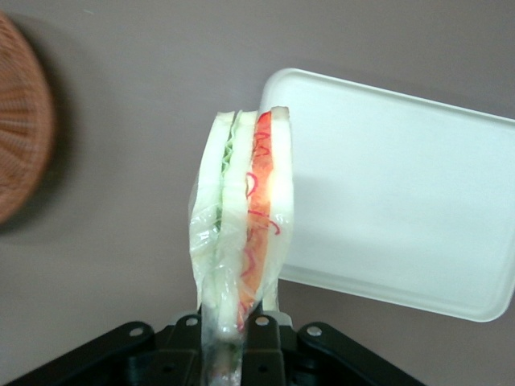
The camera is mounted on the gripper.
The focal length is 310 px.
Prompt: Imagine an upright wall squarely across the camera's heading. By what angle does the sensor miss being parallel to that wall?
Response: About 83 deg

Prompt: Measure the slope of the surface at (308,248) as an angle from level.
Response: About 1 deg

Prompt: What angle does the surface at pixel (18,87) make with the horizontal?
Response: About 1 deg

